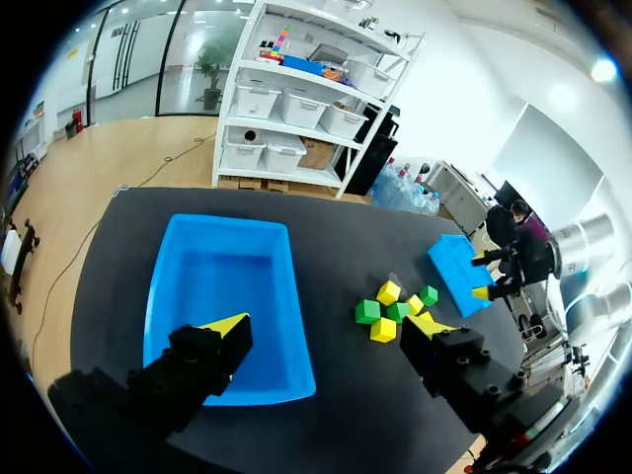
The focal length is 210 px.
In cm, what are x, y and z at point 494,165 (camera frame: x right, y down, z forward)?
(284.2, -128.0, 246.9)

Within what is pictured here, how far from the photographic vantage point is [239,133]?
1.20m

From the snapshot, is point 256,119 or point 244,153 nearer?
point 256,119

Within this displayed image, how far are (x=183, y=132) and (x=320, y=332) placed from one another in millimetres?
2492

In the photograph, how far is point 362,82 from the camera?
3.670 ft

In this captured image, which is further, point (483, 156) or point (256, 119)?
point (483, 156)

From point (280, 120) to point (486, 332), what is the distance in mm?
1562

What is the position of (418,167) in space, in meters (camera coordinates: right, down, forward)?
(1.211, -0.968, 2.411)

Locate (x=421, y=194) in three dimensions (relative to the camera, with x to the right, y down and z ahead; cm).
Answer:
(88.8, -44.0, 175.7)

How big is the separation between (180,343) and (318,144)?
1.70 metres

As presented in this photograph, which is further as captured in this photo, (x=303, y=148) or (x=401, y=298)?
(x=303, y=148)

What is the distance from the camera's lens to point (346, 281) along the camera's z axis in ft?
1.19

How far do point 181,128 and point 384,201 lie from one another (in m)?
2.43

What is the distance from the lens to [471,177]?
253.2 centimetres

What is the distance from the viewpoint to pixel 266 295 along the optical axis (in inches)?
11.24

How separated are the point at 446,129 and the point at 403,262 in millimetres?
2532

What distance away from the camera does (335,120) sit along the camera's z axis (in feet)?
4.32

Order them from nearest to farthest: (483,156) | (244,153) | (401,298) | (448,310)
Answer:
1. (401,298)
2. (448,310)
3. (244,153)
4. (483,156)

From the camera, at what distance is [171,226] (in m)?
0.21

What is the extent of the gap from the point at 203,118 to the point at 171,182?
5.055 ft

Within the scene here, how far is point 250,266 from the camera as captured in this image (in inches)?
12.01

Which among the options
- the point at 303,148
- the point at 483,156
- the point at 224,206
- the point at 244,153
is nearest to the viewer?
the point at 224,206

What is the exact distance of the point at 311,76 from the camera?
1.01 meters
